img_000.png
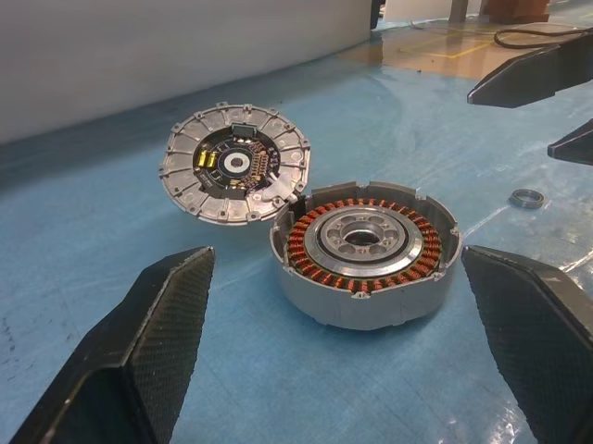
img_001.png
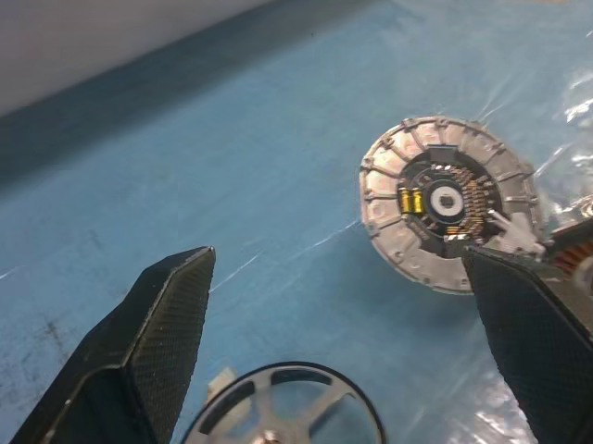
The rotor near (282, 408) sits 17.0 cm from the camera.
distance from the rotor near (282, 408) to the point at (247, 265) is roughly 9.1 cm
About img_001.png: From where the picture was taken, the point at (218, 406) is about 17.1 cm away.
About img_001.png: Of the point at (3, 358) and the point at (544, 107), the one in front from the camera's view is the point at (3, 358).
